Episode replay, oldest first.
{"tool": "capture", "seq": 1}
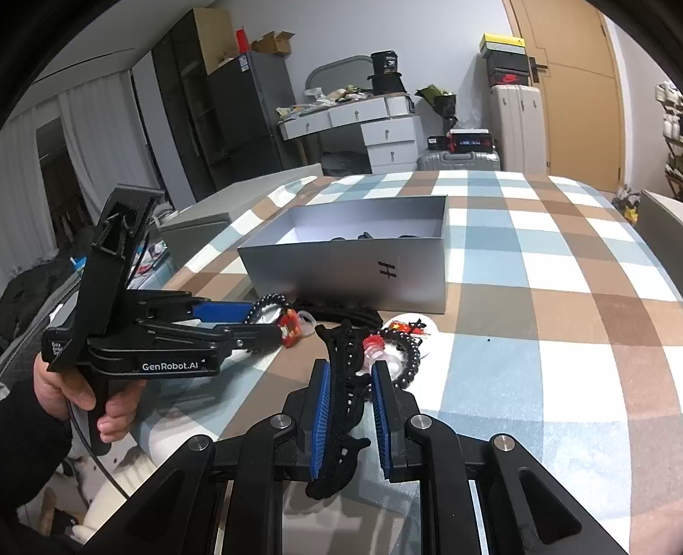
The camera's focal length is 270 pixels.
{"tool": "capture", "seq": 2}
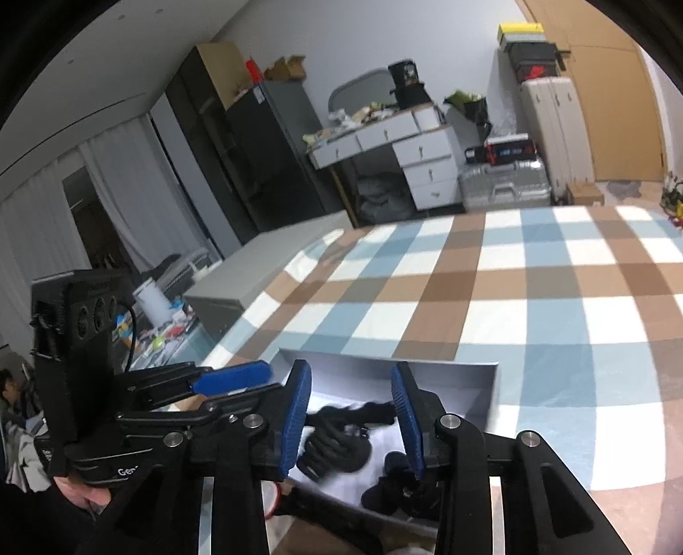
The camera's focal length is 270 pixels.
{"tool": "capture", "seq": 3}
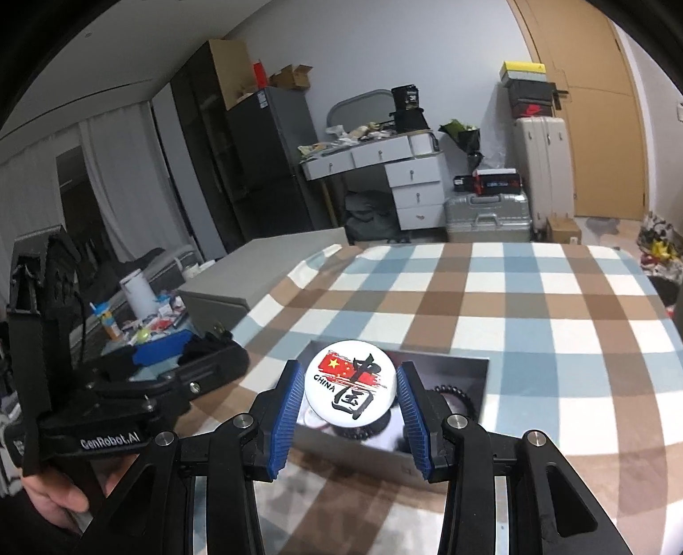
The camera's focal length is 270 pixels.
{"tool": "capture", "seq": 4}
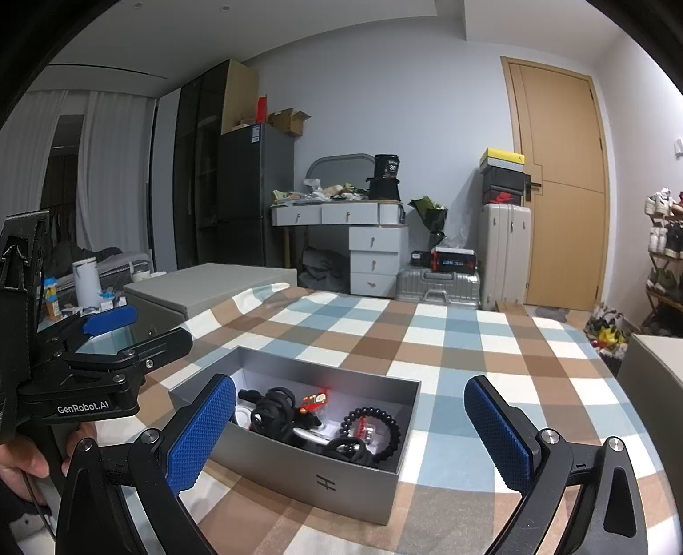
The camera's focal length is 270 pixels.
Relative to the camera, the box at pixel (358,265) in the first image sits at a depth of 20.4 cm.
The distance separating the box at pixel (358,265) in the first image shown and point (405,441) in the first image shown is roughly 14.6 cm.
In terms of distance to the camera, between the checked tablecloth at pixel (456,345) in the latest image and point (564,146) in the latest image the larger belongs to point (564,146) in the latest image.
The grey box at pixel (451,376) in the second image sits 15.0 cm from the camera.
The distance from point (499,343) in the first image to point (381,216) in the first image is 17.0 cm.
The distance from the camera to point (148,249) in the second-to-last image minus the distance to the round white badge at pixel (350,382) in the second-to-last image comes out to 251.7 cm.
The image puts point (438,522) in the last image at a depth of 11.9 cm.
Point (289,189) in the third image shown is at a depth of 201.1 cm.
